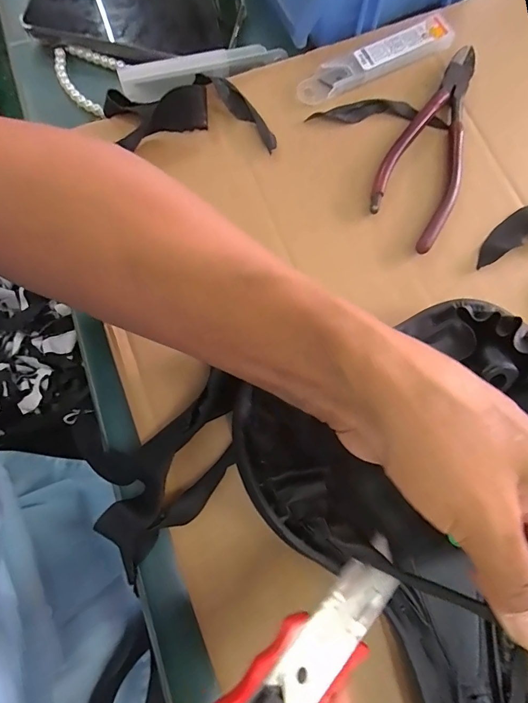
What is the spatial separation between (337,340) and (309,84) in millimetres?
249

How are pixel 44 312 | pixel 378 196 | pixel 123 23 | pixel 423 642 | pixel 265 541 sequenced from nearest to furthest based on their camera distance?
pixel 423 642, pixel 265 541, pixel 378 196, pixel 123 23, pixel 44 312

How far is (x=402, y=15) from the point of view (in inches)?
12.37

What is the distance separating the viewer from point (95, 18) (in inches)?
11.73

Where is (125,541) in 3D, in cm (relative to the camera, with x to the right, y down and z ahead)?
(-7.8, 10.8, 22.6)

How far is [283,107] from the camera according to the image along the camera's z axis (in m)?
0.285

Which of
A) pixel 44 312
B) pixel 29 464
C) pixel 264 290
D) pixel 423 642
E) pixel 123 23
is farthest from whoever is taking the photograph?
pixel 44 312

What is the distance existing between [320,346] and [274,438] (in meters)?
0.064

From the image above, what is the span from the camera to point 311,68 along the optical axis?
0.958 ft

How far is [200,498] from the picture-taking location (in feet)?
0.736

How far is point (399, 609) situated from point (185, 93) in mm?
324

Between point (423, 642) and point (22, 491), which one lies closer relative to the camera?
point (423, 642)

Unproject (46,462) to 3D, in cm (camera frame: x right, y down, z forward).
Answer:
(-20.5, 10.5, 37.6)

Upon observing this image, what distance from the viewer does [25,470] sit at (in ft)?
1.181

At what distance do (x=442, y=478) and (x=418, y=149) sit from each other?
0.808ft

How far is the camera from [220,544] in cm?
22.9

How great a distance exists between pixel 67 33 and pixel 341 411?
0.364 m

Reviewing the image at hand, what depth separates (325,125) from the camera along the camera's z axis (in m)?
0.285

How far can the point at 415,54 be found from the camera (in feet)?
0.951

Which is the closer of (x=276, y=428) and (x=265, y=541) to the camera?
(x=276, y=428)

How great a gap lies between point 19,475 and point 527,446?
388mm

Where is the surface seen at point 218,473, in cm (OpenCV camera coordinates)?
(-2.6, 7.1, 22.9)

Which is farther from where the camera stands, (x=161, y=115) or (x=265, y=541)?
(x=161, y=115)
